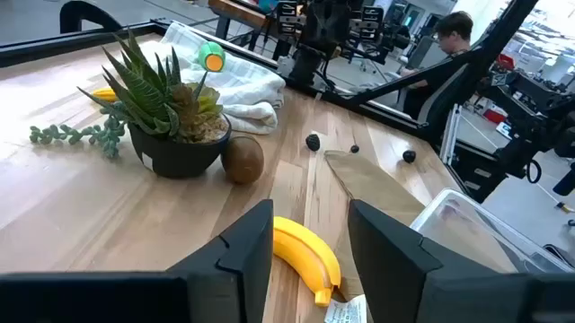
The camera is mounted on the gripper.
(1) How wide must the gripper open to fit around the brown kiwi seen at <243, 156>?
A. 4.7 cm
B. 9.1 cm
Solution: A
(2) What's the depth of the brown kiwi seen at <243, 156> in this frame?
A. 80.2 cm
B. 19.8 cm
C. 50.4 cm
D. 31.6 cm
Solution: D
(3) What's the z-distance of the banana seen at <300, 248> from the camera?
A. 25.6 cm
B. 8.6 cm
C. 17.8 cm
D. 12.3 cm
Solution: A
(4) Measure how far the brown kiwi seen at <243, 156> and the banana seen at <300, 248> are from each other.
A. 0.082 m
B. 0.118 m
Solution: B
